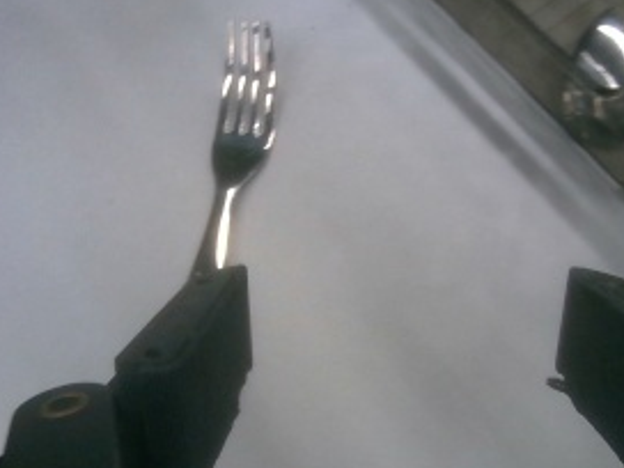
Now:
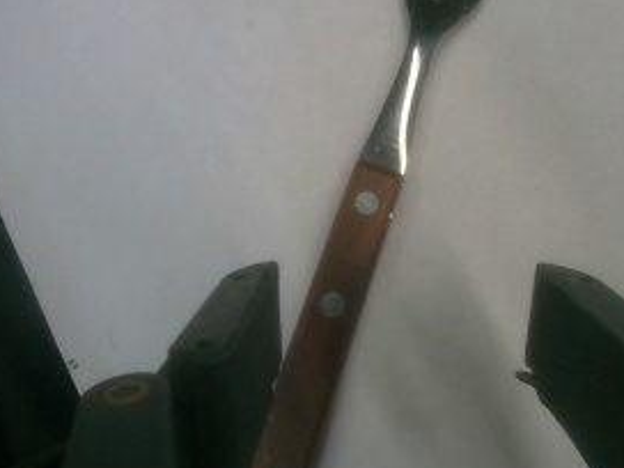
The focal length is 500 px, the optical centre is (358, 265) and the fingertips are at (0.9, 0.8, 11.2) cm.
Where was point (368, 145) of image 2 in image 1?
[199, 259]
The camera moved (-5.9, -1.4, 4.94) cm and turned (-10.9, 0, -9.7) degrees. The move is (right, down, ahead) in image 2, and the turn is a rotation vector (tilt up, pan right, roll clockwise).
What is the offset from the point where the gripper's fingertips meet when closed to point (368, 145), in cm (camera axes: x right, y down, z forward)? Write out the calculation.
Same point in image 1: (199, 259)
Lens distortion: small
Corrected for the turn = (199, 259) rotated by (10.9, 0, 9.7) degrees = (206, 135)
Disparity in x = 206 - 368 = -162 px
Pixels from centre = 206 - 358 = -152 px
Depth = (focal length * move right - pixels from centre * move ahead) / disparity = (500 * (-5.9) - (-152) * 4.94) / (-162) = (-2950 - (-750.88)) / (-162) = -2199.12 / (-162) = 13.6 cm
Right of the camera = (x - centre x) * depth / focal length = (368 - 358) * 13.6 / 500 = 0.3 cm
Down from the camera = (y - centre y) * depth / focal length = (145 - 265) * 13.6 / 500 = -3.3 cm
From the fingertips = (right, down, depth) - fingertips = (0.3, -3.3, 13.6) - (0.9, 0.8, 11.2) = (-0.6, -4.1, 2.4) cm
Between the fingers? no
